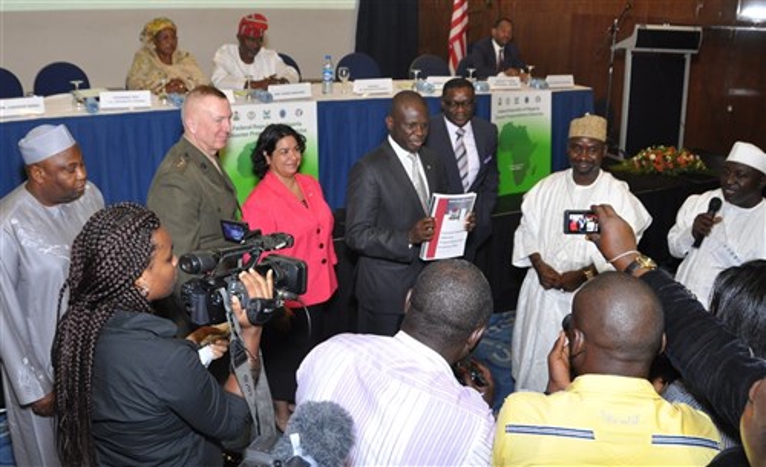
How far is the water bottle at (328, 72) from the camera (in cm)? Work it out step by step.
Endpoints: (328, 55), (327, 94)
Actual size ~ 29.1 cm
Size in pixels = sqrt((328 - 327)**2 + (94 - 55)**2) = 39 px
Focal length ~ 750 px
Distance from the camera = focal length * actual size / size in pixels = 750 * 29.1 / 39 = 559.6 cm
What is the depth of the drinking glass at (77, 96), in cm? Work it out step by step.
Endpoints: (74, 79), (79, 108)
Actual size ~ 18.7 cm
Size in pixels = sqrt((79 - 74)**2 + (108 - 79)**2) = 29 px
Distance from the camera = focal length * actual size / size in pixels = 750 * 18.7 / 29 = 483.6 cm
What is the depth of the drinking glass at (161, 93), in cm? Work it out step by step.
Endpoints: (163, 78), (162, 103)
Actual size ~ 17.0 cm
Size in pixels = sqrt((163 - 162)**2 + (103 - 78)**2) = 25 px
Distance from the camera = focal length * actual size / size in pixels = 750 * 17.0 / 25 = 510.0 cm
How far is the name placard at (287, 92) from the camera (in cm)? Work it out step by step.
Endpoints: (268, 92), (312, 88)
Actual size ~ 30.5 cm
Size in pixels = sqrt((312 - 268)**2 + (92 - 88)**2) = 44 px
Distance from the camera = focal length * actual size / size in pixels = 750 * 30.5 / 44 = 519.9 cm
